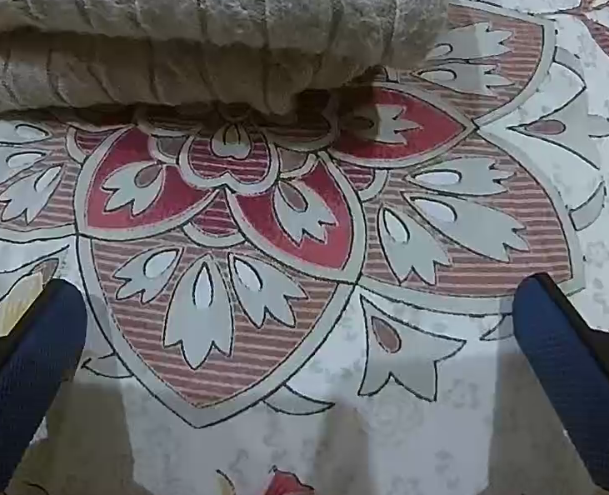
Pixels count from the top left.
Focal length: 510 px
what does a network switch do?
It connects devices on a local network and forwards data to the right one.

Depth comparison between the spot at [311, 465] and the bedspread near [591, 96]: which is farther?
The bedspread near [591, 96].

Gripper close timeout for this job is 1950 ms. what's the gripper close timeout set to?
The gripper close timeout is 1950 ms.

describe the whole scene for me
The camera looks down at a pale fabric printed with a big flower-like motif in red, striped brownish-red and grey. A soft, ribbed grey-beige item is folded across the top left. Dark blue gripper fingers come in from the left and right edges.

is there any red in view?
Yes, in the printed pattern.

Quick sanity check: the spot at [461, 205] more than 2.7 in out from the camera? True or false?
True.

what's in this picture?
A folded, ribbed grey-beige cloth-like item lying on a floral patterned fabric, with two dark blue gripper fingers at the sides.

